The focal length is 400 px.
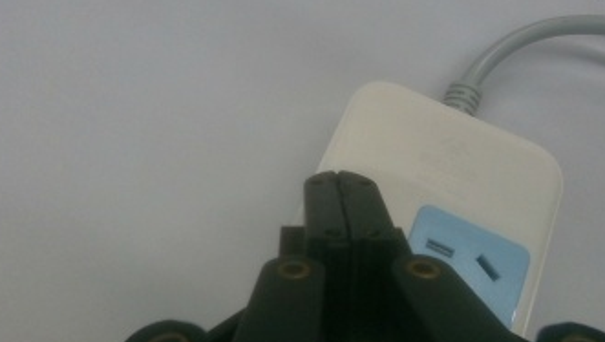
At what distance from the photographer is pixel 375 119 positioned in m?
0.125

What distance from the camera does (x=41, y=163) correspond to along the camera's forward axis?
142 mm

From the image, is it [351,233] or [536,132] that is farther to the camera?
[536,132]

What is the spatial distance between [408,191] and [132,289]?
0.315 feet

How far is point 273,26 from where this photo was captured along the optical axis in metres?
0.166

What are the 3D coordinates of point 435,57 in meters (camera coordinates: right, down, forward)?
(0.056, -0.048, 0.168)

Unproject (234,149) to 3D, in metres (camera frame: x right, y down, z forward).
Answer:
(-0.025, -0.008, 0.149)

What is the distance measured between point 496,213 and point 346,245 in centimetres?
6.2

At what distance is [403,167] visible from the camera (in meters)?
0.120

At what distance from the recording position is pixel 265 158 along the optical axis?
14.9 centimetres

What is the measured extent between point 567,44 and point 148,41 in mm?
179

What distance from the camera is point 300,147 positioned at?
0.152 metres

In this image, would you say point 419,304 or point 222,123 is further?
point 222,123

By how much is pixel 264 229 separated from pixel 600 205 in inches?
5.15

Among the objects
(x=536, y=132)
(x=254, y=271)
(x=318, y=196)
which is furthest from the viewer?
(x=536, y=132)

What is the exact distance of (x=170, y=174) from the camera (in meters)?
0.145

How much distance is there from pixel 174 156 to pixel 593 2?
0.198 meters

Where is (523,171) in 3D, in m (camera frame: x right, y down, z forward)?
(0.068, 0.000, 0.122)

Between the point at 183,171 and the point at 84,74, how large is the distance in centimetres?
5.6

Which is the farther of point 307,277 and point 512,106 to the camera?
point 512,106

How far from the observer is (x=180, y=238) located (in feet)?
0.453

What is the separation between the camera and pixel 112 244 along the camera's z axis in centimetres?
13.6

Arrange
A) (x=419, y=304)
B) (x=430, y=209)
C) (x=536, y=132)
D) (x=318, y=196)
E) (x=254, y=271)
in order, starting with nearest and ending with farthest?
(x=419, y=304)
(x=318, y=196)
(x=430, y=209)
(x=254, y=271)
(x=536, y=132)
